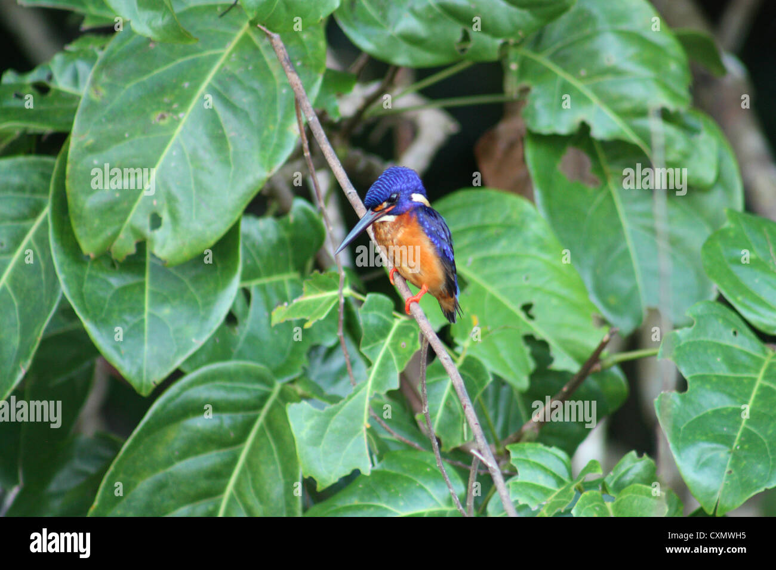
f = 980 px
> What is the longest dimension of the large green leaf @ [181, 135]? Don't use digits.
Two hundred forty-three millimetres
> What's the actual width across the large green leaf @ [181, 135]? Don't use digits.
One hundred fifty-nine millimetres
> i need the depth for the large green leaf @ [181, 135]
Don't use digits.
Seven hundred fifty-six millimetres
